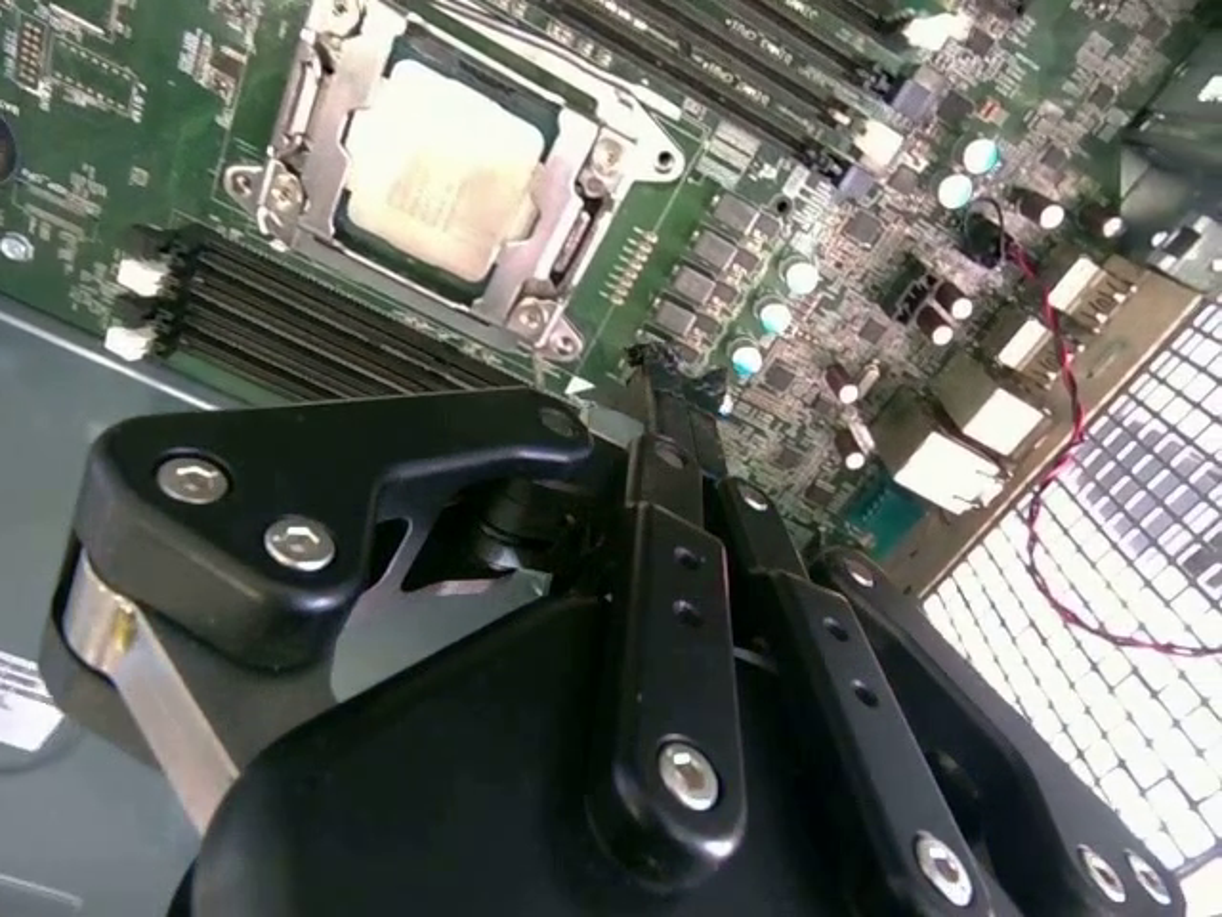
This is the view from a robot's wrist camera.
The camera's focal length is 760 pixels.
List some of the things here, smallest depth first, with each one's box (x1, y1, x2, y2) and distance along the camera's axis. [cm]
metal mesh panel: [926, 304, 1222, 871], 15.7 cm
black memory slot: [642, 0, 846, 128], 17.4 cm
black memory slot: [537, 0, 823, 162], 17.4 cm
cylindrical capacitor: [1010, 187, 1065, 231], 18.0 cm
cylindrical capacitor: [1077, 203, 1127, 241], 18.2 cm
green circuit board: [0, 0, 1193, 554], 18.9 cm
cylindrical capacitor: [781, 256, 821, 296], 19.4 cm
cylindrical capacitor: [936, 281, 976, 323], 19.5 cm
cylindrical capacitor: [915, 302, 955, 348], 19.7 cm
cylindrical capacitor: [756, 298, 792, 336], 19.9 cm
cylindrical capacitor: [729, 338, 764, 378], 20.5 cm
cylindrical capacitor: [825, 363, 861, 405], 20.7 cm
cylindrical capacitor: [834, 430, 869, 472], 21.9 cm

